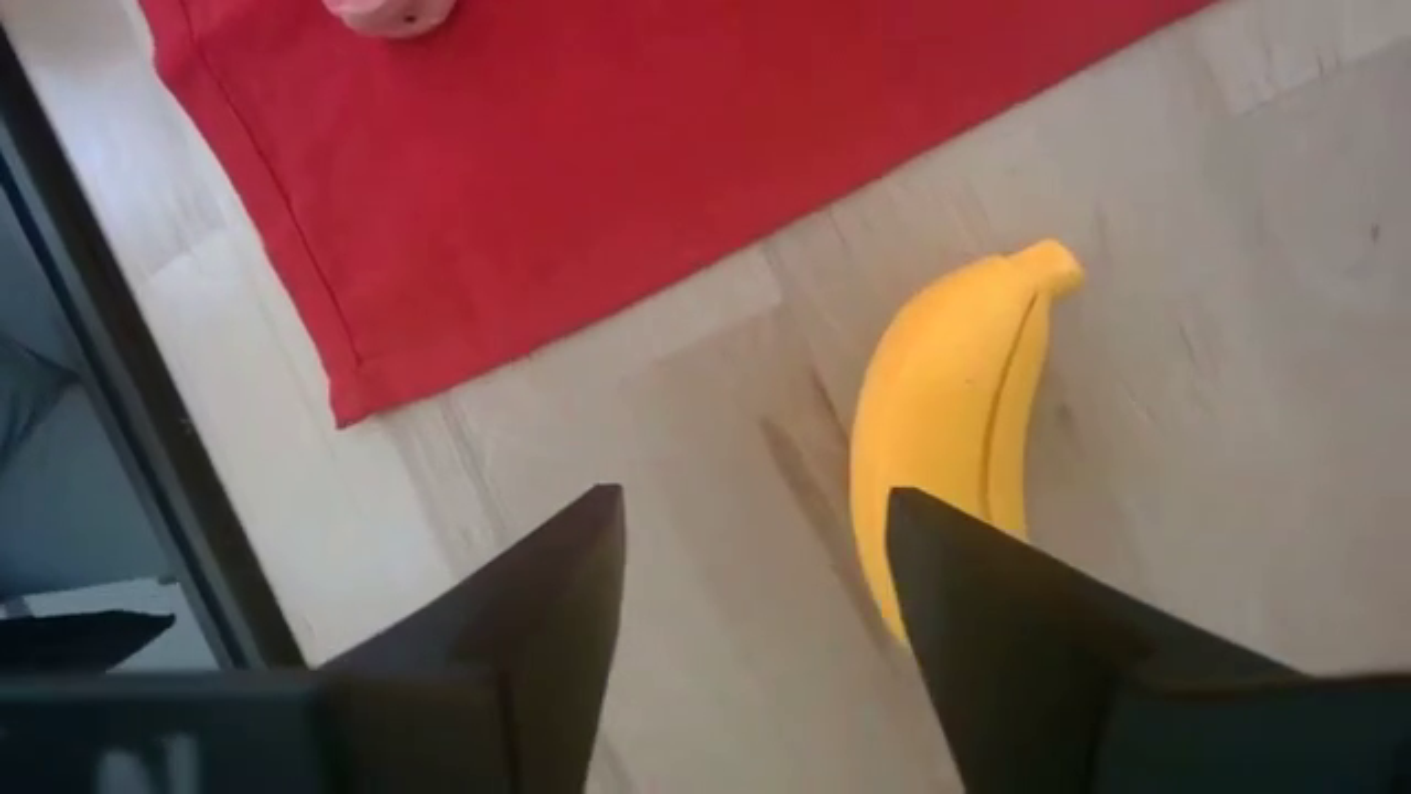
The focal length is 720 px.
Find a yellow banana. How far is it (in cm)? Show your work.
Pixel: (949, 431)
Opposite edges: (856, 414), (1024, 451)
Span in the image = √((1024 − 856)² + (451 − 414)²) = 172 px
Actual span ≈ 3.2 cm
Depth = focal length × actual span ÷ span in the image = 720 × 3.2 ÷ 172 = 13.4 cm
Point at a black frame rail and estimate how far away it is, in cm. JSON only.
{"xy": [133, 442], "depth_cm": 23.3}
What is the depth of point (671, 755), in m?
0.20
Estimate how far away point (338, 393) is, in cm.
20.5
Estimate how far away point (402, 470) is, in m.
0.21
